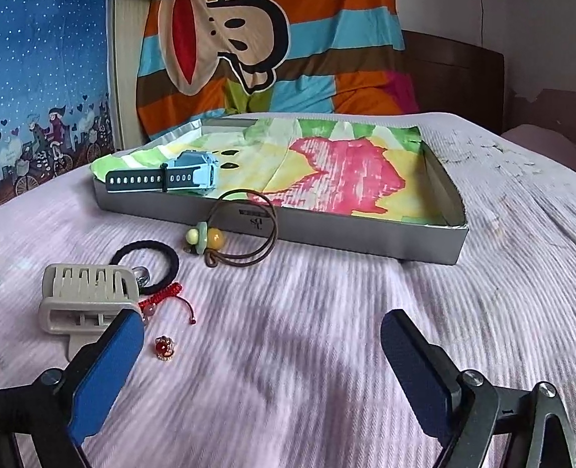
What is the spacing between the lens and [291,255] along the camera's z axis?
0.715 ft

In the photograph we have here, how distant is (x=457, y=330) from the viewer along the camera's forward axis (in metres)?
0.152

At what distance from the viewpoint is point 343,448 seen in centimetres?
11.3

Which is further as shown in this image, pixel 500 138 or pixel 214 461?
pixel 500 138

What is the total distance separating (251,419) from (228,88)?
1331 millimetres

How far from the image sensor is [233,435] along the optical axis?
11.8 cm

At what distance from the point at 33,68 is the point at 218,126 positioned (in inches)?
30.81

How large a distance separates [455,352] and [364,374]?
53 mm

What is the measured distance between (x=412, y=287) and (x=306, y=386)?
0.095 metres

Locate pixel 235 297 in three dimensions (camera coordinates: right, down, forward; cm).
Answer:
(-3.3, 4.0, 19.0)

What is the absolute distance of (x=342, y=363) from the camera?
0.480ft

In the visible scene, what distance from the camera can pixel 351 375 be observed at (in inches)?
5.50

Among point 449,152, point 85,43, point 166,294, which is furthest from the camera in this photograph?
point 85,43

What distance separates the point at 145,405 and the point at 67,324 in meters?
0.064

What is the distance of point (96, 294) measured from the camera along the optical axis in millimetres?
134

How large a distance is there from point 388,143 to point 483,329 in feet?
0.981

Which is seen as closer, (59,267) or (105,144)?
(59,267)

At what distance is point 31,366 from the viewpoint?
0.378 feet

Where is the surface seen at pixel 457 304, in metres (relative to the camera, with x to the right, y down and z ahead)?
(0.106, 0.044, 0.167)

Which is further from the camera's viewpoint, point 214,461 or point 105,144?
point 105,144

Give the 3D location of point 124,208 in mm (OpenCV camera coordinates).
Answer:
(-156, -24, 263)

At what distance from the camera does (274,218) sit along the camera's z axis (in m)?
0.211

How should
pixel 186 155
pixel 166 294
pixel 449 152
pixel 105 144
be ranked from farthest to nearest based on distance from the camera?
pixel 105 144
pixel 449 152
pixel 186 155
pixel 166 294
